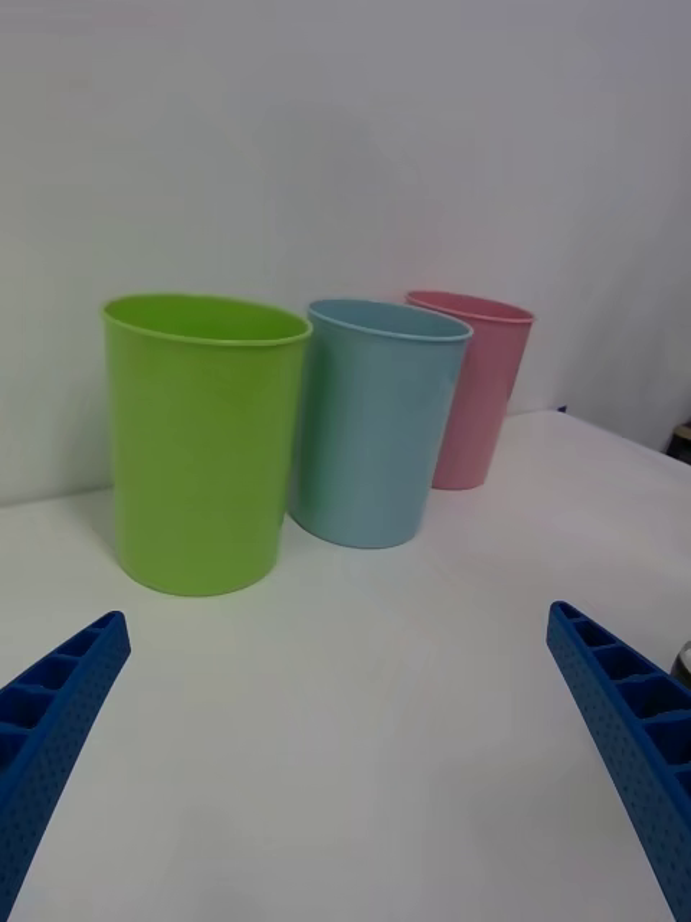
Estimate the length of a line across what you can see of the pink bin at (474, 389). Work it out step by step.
True span: about 20.7 cm
Opposite edges: (467, 296), (491, 460)
Apparent span = sqrt((491 - 467)^2 + (460 - 296)^2) = 166 px
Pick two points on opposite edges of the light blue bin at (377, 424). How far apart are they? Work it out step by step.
True span: about 25.8 cm
Opposite edges: (361, 547), (392, 304)
Apparent span = sqrt((392 - 361)^2 + (547 - 304)^2) = 245 px
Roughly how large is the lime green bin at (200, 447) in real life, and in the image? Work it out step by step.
True span: about 25.7 cm
Opposite edges: (207, 296), (207, 595)
Apparent span = 595 - 296 = 299 px
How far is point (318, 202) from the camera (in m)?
0.59
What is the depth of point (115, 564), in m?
0.48
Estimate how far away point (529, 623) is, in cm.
47.9
